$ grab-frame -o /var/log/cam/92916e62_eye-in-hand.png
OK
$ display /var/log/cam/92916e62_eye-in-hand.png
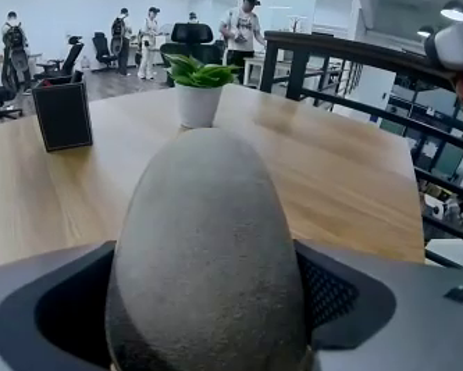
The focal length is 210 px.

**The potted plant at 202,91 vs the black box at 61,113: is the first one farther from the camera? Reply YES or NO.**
YES.

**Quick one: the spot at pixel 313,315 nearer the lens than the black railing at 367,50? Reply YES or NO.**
YES.

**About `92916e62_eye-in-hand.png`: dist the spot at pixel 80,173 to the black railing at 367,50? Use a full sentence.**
Between the spot at pixel 80,173 and the black railing at 367,50, the distance is 37.0 in.

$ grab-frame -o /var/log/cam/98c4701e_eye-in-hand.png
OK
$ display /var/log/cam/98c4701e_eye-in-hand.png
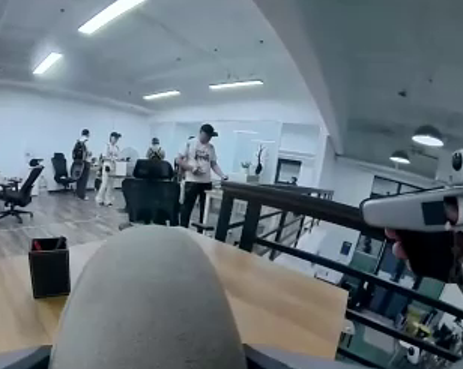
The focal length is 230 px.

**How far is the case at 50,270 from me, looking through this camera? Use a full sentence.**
Seen from the camera, the case at 50,270 lies at a depth of 13.5 in.

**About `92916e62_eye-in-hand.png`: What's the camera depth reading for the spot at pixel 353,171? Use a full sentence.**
Relative to the camera, the spot at pixel 353,171 sits at a depth of 15.0 in.

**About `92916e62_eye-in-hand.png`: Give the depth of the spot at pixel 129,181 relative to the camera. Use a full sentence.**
The distance from the camera to the spot at pixel 129,181 is 10.9 in.

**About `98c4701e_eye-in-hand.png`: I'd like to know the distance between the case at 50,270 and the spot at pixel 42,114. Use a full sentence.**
A string stretched from the case at 50,270 to the spot at pixel 42,114 would measure 219.6 in.

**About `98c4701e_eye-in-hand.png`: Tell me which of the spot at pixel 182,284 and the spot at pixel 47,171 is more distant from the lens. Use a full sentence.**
Given the spot at pixel 182,284 and the spot at pixel 47,171, the farther one from the lens is the spot at pixel 47,171.

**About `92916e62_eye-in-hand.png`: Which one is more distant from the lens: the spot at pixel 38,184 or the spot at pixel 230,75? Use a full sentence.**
Of the spot at pixel 38,184 and the spot at pixel 230,75, the one with the larger depth is the spot at pixel 230,75.

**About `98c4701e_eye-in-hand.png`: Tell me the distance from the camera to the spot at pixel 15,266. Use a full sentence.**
The distance from the camera to the spot at pixel 15,266 is 15.6 in.

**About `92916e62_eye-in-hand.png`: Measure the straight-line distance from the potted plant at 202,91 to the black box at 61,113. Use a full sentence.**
In the real scene, the potted plant at 202,91 and the black box at 61,113 are separated by 10.3 in, point to point.

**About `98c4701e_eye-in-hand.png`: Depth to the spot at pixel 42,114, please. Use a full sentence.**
The spot at pixel 42,114 sits 157.0 in from the camera.

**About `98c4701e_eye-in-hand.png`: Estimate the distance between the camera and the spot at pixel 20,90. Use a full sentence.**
The spot at pixel 20,90 lies at roughly 136.0 in from the camera.

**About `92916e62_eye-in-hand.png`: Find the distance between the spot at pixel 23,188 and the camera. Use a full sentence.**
The camera is separated from the spot at pixel 23,188 by 8.6 in.

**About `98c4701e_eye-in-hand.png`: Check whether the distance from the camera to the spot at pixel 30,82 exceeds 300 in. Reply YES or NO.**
NO.

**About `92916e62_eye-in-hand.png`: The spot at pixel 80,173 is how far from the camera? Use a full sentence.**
The depth of the spot at pixel 80,173 is 10.6 in.

